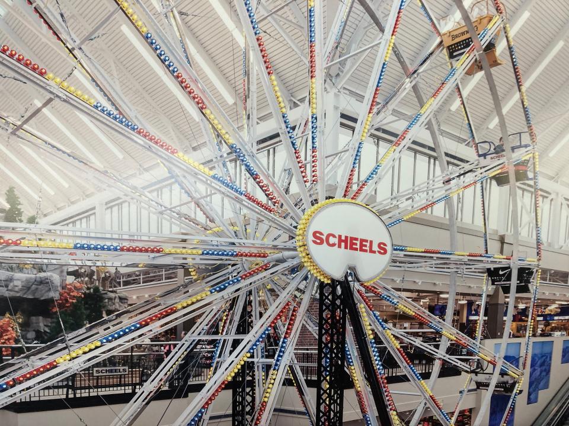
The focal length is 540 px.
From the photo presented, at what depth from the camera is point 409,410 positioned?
1780 centimetres

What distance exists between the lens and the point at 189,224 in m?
11.7

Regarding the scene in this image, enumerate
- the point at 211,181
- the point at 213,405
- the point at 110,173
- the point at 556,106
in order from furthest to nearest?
the point at 556,106 > the point at 213,405 > the point at 110,173 > the point at 211,181

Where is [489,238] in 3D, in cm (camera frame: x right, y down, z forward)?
(1013, 127, 2673)

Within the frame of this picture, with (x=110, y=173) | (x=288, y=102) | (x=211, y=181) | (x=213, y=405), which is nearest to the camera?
(x=211, y=181)

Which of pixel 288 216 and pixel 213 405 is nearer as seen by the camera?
pixel 288 216

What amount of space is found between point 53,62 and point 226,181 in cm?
1704

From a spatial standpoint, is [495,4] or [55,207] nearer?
[495,4]

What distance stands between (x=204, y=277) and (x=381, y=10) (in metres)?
12.6

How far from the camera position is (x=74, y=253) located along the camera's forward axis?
26.6 ft

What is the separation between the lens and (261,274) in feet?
31.0

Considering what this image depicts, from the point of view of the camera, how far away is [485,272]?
43.7 ft

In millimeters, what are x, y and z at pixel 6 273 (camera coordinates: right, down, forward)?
(-10434, 2261, 20359)

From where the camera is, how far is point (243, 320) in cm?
1139

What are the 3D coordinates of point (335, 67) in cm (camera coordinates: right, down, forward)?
(176, -506, 1877)

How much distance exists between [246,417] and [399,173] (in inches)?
579

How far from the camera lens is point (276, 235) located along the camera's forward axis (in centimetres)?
1162

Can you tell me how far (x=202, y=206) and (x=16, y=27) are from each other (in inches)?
594

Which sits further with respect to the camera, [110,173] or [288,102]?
[288,102]

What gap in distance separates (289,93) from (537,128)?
46.4 feet

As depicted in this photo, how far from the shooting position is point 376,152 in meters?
22.7

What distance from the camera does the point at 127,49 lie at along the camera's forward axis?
21.8 m

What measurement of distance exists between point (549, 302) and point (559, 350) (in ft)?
57.5
